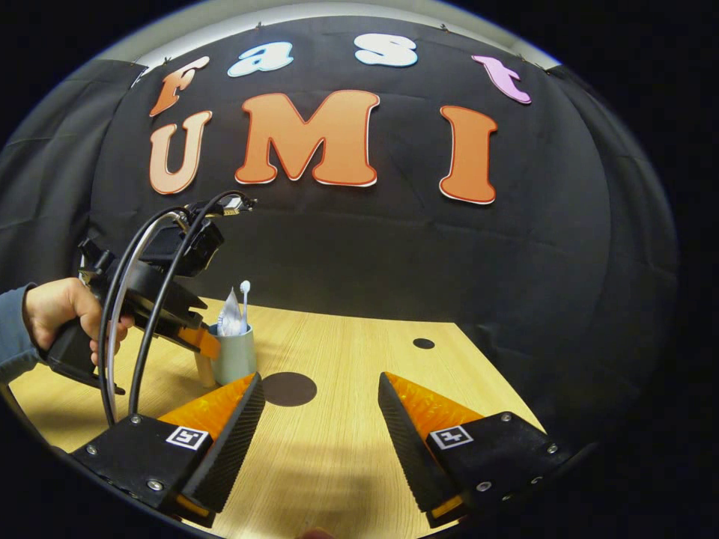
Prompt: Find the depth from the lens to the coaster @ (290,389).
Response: about 0.325 m

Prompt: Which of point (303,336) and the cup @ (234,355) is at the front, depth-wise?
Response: the cup @ (234,355)

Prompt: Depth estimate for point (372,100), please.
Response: about 0.479 m

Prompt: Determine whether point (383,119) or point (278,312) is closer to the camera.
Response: point (383,119)

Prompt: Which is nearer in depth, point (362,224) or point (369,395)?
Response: point (369,395)

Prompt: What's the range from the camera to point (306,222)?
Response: about 0.609 m

